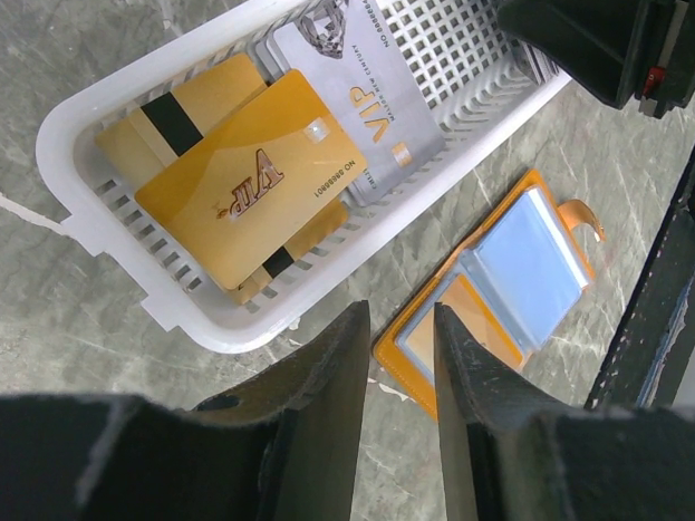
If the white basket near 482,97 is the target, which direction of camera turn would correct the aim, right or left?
Right.

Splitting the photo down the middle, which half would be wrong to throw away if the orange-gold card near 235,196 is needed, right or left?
Left.

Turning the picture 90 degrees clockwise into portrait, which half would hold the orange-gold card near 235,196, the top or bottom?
Top.

